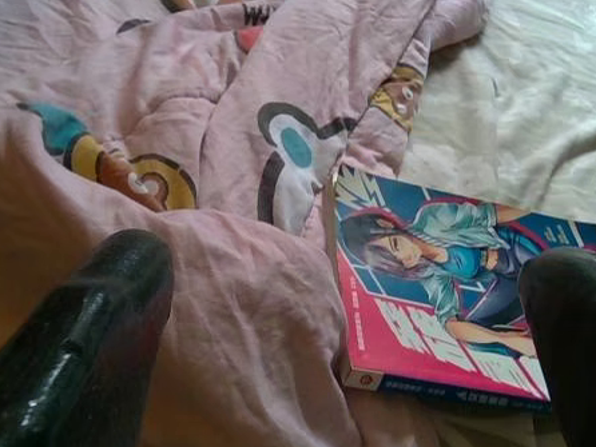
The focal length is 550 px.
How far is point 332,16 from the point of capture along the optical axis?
44.2 cm

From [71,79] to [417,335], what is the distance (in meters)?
0.250

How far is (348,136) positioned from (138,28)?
0.170 m

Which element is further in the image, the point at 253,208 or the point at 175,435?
the point at 253,208

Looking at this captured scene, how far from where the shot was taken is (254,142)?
340mm

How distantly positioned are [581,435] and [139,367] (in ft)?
0.226

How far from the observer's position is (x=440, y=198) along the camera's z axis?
36.7 centimetres

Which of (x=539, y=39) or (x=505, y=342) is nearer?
(x=505, y=342)

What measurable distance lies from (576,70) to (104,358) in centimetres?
65.4

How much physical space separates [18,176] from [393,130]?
265 millimetres

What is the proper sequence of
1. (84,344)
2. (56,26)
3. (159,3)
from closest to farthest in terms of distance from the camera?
(84,344), (56,26), (159,3)

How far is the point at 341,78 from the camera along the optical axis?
1.350ft

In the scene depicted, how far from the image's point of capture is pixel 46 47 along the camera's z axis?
411 millimetres

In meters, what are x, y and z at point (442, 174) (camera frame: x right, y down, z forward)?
(0.116, -0.038, 0.424)

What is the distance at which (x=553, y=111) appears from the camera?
1.722ft

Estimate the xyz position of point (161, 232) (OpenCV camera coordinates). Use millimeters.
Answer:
(-56, 4, 223)

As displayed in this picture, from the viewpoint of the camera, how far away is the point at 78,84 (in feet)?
1.063

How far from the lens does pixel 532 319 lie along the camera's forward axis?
0.318ft

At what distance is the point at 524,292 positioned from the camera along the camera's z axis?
10.2 cm

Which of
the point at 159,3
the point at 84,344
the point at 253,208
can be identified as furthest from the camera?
the point at 159,3

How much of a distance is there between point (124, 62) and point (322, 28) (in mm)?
161

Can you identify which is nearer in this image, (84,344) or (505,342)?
(84,344)

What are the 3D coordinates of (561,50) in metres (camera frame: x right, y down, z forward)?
(0.310, -0.204, 0.621)
